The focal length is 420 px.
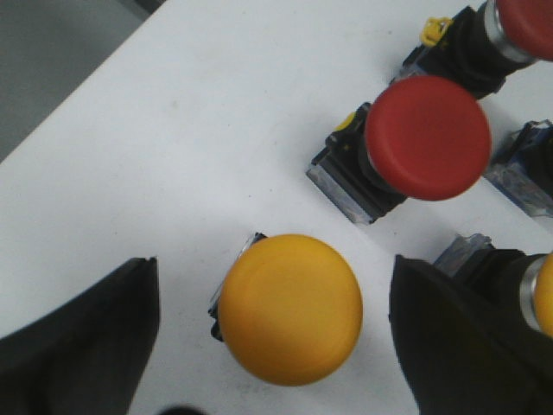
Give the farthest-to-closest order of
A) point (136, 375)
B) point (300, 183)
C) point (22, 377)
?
point (300, 183)
point (136, 375)
point (22, 377)

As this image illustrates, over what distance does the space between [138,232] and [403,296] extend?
0.11m

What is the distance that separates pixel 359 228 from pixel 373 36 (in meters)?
0.10

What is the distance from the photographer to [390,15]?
21.7 cm

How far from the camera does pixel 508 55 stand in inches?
5.94

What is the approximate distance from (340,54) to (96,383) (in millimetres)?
176

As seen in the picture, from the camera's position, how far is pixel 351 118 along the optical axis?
162 millimetres

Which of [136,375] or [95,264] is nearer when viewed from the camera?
[136,375]

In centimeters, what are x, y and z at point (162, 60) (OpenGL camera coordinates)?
(-5.2, 5.8, -19.4)

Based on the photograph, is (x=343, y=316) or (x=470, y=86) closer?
(x=343, y=316)

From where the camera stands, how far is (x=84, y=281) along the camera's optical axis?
17.3 cm

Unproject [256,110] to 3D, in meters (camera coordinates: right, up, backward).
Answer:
(-0.010, 0.036, -0.197)

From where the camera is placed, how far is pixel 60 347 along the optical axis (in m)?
0.07

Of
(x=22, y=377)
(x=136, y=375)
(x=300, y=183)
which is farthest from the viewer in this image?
(x=300, y=183)

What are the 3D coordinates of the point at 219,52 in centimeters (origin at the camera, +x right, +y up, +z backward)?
(-2.7, 6.4, -19.9)

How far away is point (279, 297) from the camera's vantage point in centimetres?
11.0

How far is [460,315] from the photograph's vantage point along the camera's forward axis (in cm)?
8.7

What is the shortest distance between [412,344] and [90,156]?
14.6 centimetres

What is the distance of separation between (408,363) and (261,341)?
0.04 metres

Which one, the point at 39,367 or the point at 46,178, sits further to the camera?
the point at 46,178

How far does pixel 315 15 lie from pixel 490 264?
138 millimetres

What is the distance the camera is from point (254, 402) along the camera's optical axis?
17.6 centimetres

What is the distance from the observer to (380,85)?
0.21 meters
